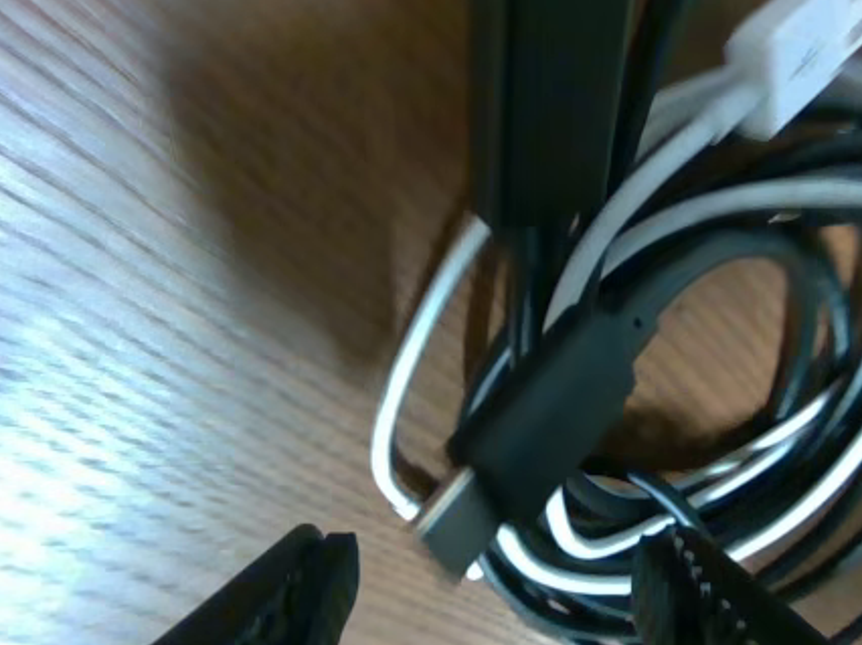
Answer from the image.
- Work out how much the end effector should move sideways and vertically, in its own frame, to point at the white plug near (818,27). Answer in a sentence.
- Move the gripper 1.7 inches to the right and 2.8 inches up.
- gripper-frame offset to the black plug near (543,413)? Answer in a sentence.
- The hand-frame displacement from the fingertips to the black plug near (543,413) is 0.3 inches to the right, 0.8 inches up and 0.3 inches forward.
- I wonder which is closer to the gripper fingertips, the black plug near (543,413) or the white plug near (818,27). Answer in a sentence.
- Go with the black plug.
